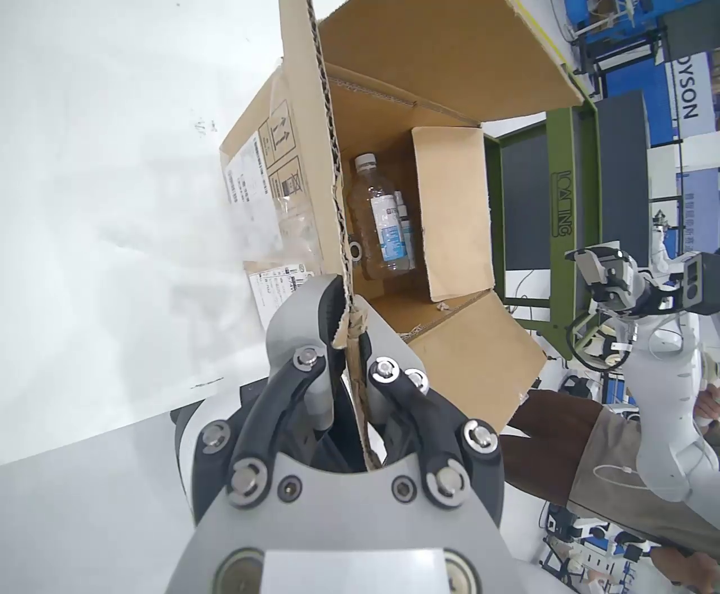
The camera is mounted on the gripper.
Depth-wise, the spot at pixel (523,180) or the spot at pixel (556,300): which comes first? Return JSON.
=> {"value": "spot at pixel (556,300)"}
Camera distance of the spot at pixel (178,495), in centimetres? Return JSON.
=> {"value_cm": 79.9}
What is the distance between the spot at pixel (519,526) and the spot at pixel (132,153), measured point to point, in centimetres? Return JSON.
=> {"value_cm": 451.7}
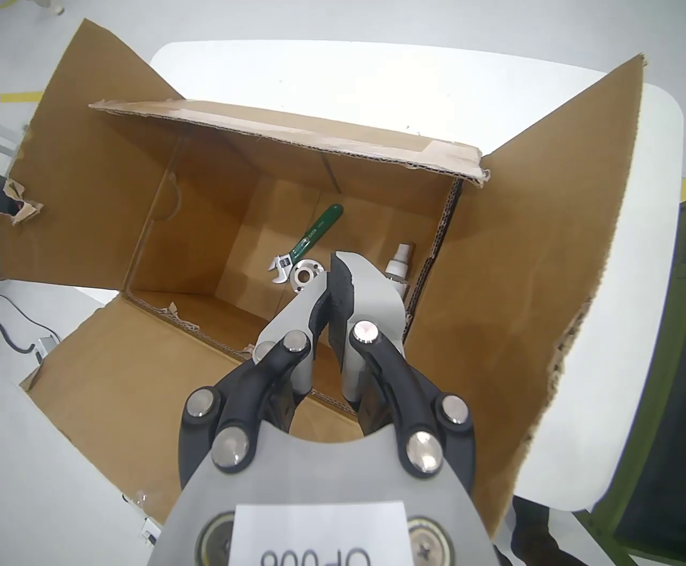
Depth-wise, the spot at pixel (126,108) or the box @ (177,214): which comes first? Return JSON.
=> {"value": "spot at pixel (126,108)"}
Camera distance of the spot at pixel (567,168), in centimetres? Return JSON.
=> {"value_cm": 11.4}
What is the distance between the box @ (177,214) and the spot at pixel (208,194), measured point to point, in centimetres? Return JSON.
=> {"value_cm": 5.4}
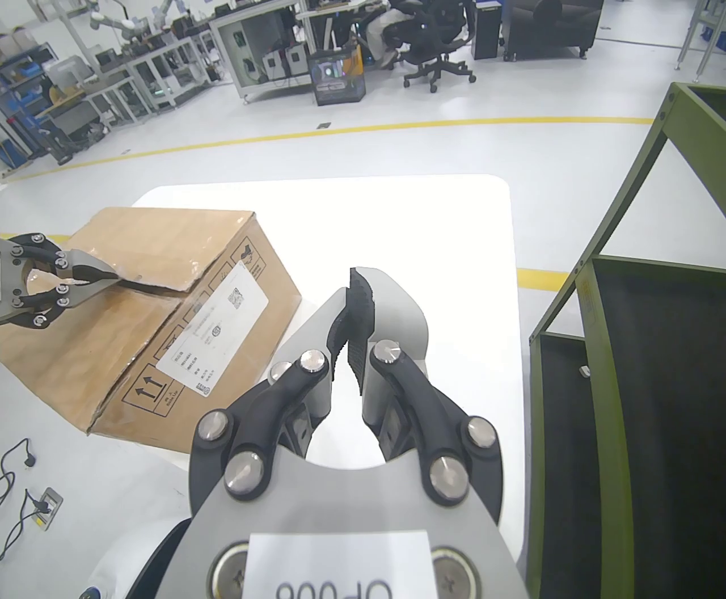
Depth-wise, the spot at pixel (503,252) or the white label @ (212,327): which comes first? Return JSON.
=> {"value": "white label @ (212,327)"}
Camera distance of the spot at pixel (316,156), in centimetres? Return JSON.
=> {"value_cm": 200.0}
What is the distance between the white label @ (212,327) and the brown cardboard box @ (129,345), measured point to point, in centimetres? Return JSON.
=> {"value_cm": 7.2}
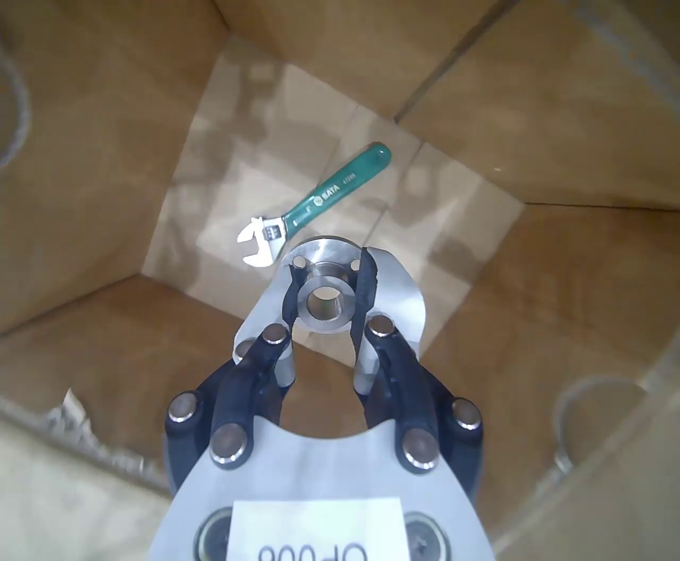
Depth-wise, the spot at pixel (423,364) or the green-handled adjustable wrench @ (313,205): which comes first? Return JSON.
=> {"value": "green-handled adjustable wrench @ (313,205)"}
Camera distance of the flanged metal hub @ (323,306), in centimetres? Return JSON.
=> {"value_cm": 13.1}
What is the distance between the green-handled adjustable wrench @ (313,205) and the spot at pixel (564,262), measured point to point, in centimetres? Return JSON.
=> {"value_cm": 19.7}
